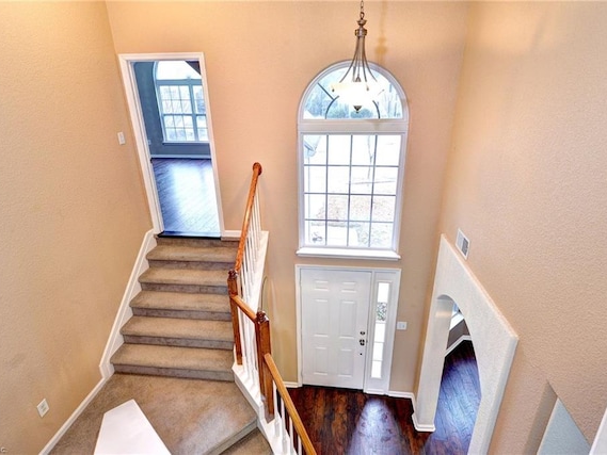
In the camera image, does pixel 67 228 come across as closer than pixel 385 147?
Yes

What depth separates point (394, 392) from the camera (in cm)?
501

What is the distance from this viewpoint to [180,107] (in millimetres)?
8351

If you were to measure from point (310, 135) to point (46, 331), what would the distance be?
3.09 m

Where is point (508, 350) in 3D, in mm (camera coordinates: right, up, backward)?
(1367, -818, -2271)

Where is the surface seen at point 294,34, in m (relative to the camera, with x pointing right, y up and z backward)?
(-0.08, 1.94, -3.46)

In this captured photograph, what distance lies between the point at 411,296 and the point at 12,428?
4053 mm

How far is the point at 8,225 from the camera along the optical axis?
2511 millimetres

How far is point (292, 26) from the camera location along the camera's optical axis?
3.43 meters

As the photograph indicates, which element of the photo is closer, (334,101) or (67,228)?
(67,228)

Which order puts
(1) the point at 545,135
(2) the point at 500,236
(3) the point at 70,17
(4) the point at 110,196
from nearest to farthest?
(1) the point at 545,135, (2) the point at 500,236, (3) the point at 70,17, (4) the point at 110,196

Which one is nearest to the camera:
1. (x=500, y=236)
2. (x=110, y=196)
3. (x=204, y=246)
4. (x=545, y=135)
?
(x=545, y=135)

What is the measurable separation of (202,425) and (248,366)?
610mm

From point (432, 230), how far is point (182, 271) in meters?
3.01

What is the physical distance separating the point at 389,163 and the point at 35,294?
140 inches

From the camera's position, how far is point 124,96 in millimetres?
3801

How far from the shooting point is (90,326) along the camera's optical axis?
11.0 feet

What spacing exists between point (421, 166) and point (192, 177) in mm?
4695

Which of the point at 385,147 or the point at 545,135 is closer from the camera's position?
the point at 545,135

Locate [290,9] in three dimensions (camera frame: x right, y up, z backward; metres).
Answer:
(-0.12, 2.14, -3.38)

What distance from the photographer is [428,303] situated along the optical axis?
4359 mm

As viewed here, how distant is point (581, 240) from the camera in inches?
65.1

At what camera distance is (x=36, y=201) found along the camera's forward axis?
273cm
